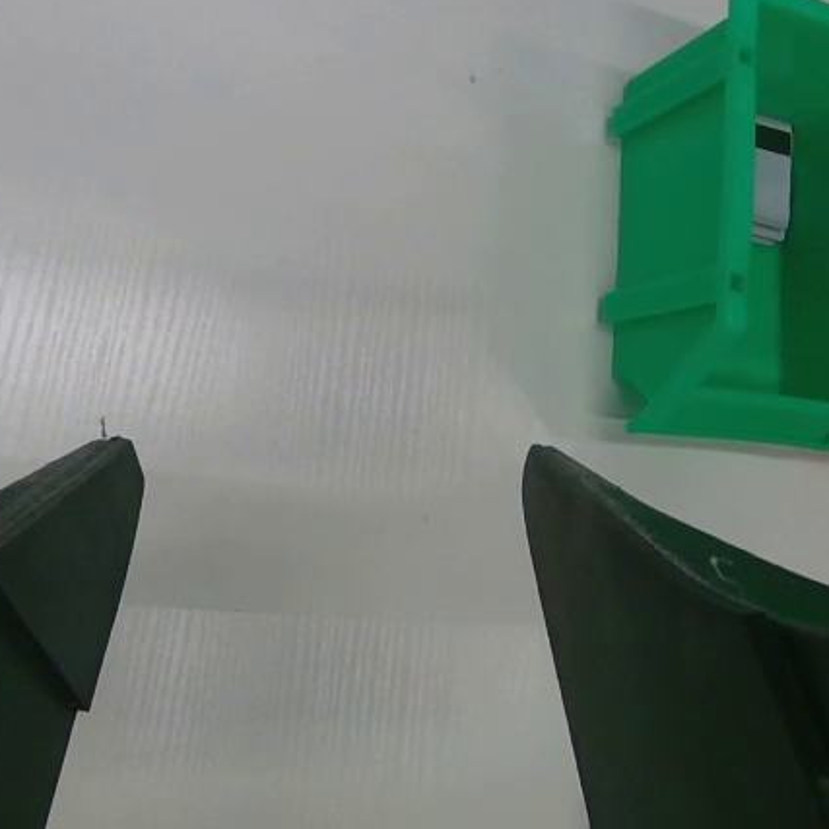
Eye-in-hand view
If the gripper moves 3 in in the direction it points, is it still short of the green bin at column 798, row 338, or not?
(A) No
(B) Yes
B
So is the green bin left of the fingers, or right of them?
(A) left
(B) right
B
